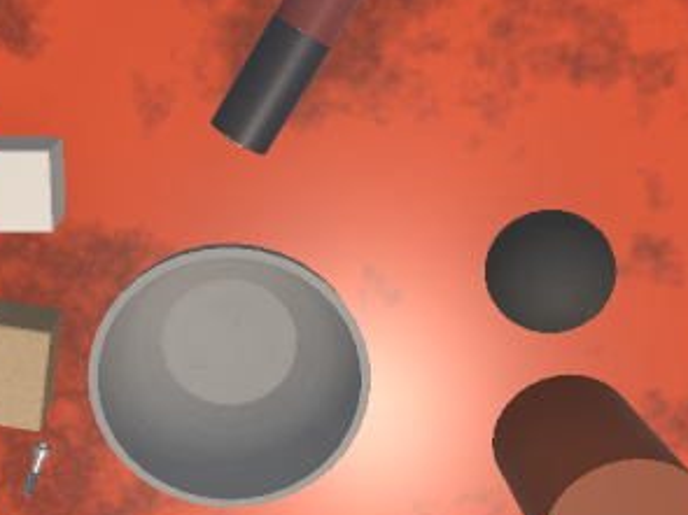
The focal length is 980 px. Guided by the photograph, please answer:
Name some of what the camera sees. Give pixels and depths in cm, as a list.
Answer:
- battery (297, 38): 29.7 cm
- bowl (229, 376): 34.4 cm
- bolt (36, 464): 34.5 cm
- cylinder (602, 485): 30.4 cm
- cube (17, 185): 29.5 cm
- ball (551, 271): 30.9 cm

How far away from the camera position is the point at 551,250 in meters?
0.310

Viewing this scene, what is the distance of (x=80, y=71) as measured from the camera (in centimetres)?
31.3

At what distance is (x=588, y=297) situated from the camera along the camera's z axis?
12.29 inches

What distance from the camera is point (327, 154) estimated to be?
0.330 m

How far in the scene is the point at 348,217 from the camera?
337 mm
